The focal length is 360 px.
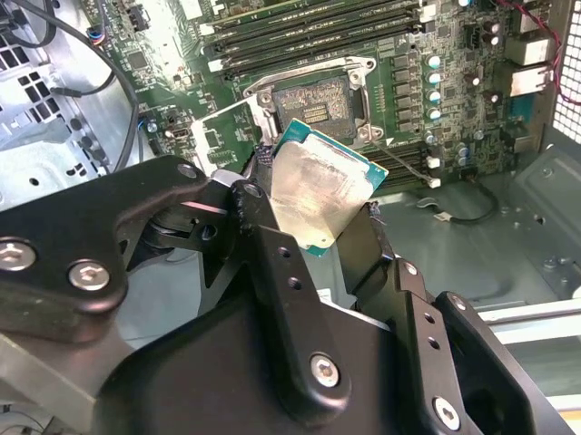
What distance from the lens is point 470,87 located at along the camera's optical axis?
27.3cm

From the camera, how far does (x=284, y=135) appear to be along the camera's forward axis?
135 millimetres

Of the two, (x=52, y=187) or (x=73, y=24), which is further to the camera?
(x=73, y=24)

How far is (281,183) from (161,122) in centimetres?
19.5

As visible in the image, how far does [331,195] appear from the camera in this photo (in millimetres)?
147

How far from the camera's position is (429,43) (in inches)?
10.11

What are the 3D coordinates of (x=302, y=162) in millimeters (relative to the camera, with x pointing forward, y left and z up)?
(139, -5, 21)

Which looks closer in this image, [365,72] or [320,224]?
[320,224]

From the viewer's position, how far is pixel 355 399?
0.222 feet

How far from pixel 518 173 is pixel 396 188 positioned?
95 mm

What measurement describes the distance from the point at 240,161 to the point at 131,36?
0.405 ft

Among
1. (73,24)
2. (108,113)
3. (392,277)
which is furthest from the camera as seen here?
(108,113)

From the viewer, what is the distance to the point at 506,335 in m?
0.21

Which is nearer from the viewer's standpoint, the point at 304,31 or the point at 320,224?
the point at 320,224

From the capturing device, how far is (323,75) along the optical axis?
270 millimetres

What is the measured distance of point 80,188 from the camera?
0.08 meters

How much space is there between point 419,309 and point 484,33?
0.790 ft

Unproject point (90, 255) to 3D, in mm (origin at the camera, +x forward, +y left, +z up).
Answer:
(64, 36, -7)

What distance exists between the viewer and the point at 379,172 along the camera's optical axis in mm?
143

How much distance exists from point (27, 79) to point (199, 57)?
0.13 meters

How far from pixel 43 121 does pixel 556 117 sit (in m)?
0.38

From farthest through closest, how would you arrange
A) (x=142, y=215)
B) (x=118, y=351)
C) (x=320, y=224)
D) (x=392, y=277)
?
(x=320, y=224)
(x=392, y=277)
(x=142, y=215)
(x=118, y=351)

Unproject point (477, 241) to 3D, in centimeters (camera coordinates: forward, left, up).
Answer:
(26.5, -13.9, -1.9)
